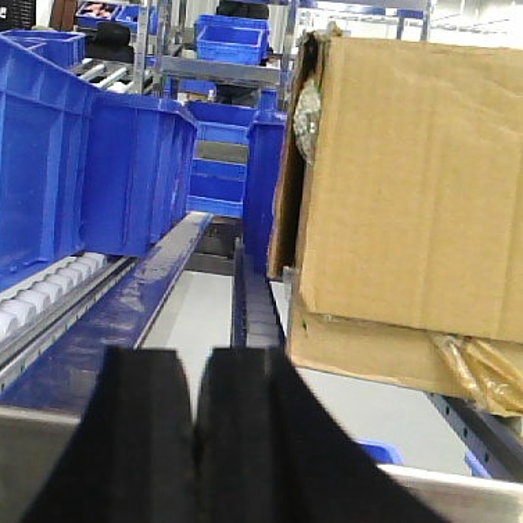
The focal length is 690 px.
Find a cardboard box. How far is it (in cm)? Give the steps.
Position in the image: (469, 192)
Endpoints: (450, 393), (476, 49)
Size in the image = √((476 − 450)² + (393 − 49)²) = 345 px
Actual size ≈ 19.5 cm
Depth = focal length × actual size / size in the image = 690 × 19.5 / 345 = 39.0 cm
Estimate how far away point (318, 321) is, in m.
0.412
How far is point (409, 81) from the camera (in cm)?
39.2
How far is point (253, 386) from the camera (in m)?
0.099
